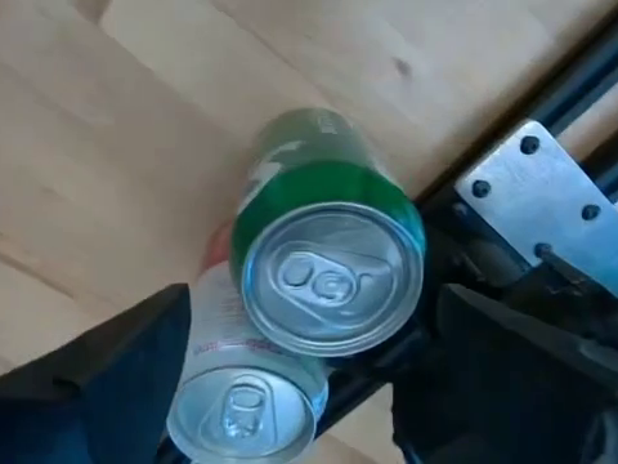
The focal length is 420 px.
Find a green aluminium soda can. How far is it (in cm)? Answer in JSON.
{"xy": [327, 233], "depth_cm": 11.9}
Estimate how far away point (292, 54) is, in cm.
21.3
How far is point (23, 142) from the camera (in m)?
0.234
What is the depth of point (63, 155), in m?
0.237
